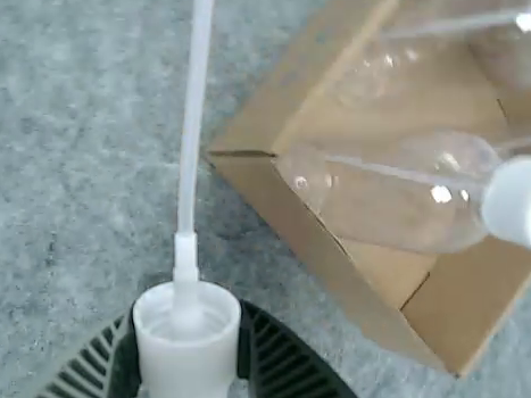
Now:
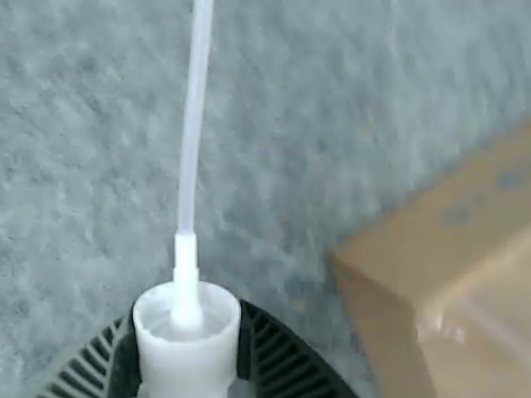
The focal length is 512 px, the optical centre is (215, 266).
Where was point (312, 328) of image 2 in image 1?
[222, 238]
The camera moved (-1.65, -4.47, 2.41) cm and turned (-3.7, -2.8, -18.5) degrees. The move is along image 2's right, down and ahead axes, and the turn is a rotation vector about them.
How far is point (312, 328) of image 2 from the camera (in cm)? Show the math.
In image 1: (222, 238)
Lens distortion: small
Corrected for the turn = (222, 238) rotated by (3.7, 2.8, 18.5) degrees = (261, 213)
Shift in y = 213 - 328 = -115 px
Pixels from centre = 213 - 266 = -53 px
Depth = (focal length · move down - pixels from centre · move ahead) / shift = (512 · (-4.47) - (-53) · 2.41) / (-115) = (-2288.64 - (-127.73)) / (-115) = -2160.91 / (-115) = 18.8 cm
